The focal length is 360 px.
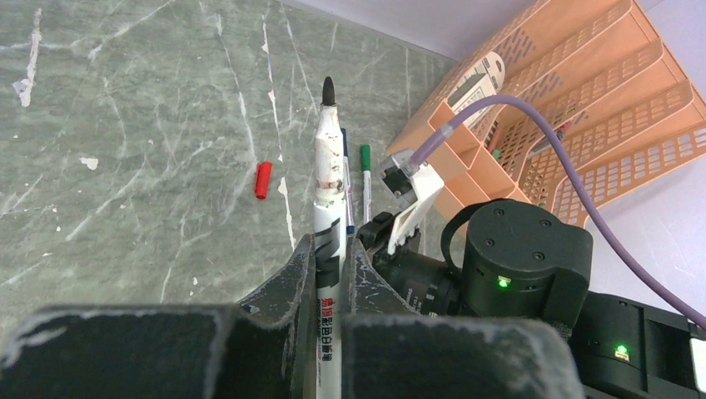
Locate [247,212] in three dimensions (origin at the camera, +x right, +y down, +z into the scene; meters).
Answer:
(-0.108, 0.011, 0.371)

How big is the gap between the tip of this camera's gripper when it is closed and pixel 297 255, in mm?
42

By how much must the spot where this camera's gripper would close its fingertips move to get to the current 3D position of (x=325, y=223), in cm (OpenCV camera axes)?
(-0.2, -1.1, -4.3)

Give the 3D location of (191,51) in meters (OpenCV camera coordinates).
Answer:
(-0.180, -0.169, 0.400)

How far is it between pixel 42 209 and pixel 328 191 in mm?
294

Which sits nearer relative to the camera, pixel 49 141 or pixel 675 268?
pixel 49 141

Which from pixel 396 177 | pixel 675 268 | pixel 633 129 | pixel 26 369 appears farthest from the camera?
pixel 675 268

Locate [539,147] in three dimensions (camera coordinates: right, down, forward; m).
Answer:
(0.304, -0.088, 0.581)

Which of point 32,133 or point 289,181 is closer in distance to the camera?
point 32,133

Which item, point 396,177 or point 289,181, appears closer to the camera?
point 396,177

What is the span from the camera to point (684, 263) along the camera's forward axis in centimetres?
61.5

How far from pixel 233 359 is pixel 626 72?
2.250 ft

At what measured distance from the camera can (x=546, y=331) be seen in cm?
3.4

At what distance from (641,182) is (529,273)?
0.53 m

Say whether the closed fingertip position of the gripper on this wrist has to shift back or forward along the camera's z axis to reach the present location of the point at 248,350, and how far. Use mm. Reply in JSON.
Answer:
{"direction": "back", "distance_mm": 109}

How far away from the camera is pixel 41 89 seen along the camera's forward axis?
306 mm

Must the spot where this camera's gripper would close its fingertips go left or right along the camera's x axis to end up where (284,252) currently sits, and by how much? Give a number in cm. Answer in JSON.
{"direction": "left", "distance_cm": 6.5}

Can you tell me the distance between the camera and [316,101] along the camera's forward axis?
18.85 inches

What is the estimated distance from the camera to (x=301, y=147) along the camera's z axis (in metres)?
0.44

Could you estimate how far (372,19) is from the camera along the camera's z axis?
0.60 meters

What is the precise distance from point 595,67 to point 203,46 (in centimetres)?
60.1

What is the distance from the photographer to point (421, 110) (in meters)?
0.56

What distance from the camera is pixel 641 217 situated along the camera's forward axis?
0.67 m

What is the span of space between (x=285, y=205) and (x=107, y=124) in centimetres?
18.2

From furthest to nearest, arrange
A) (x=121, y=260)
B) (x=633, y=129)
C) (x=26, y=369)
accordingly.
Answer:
(x=633, y=129), (x=121, y=260), (x=26, y=369)

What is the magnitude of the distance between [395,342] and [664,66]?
2.416ft

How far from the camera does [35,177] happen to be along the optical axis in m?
0.28
